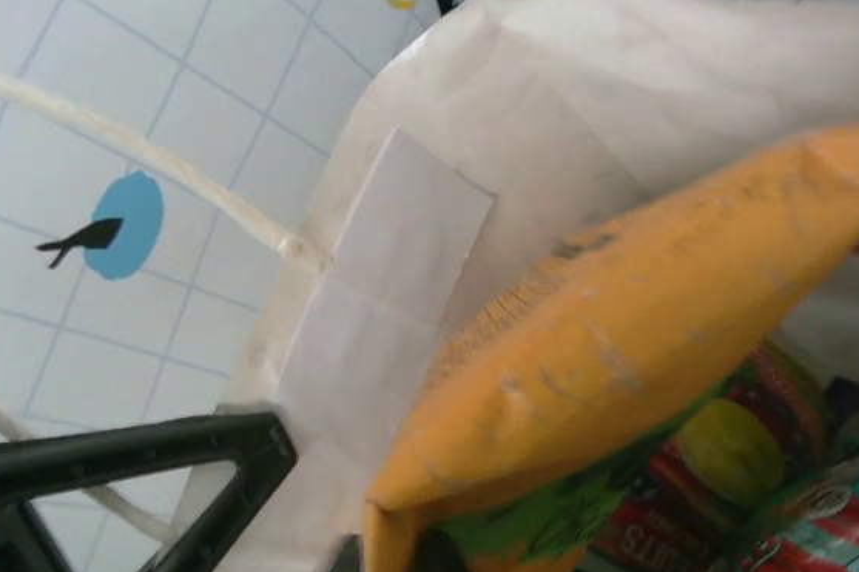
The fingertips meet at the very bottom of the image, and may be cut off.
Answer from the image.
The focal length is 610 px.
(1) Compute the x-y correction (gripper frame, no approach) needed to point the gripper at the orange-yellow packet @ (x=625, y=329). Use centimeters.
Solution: 3.2 centimeters to the right, 3.7 centimeters up.
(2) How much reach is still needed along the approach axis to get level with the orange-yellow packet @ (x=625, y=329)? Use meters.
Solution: 0.008 meters.
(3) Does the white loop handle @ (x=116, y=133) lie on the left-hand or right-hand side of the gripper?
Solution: Left.
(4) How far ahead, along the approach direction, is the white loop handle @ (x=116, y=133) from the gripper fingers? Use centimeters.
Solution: 38.4 centimeters.
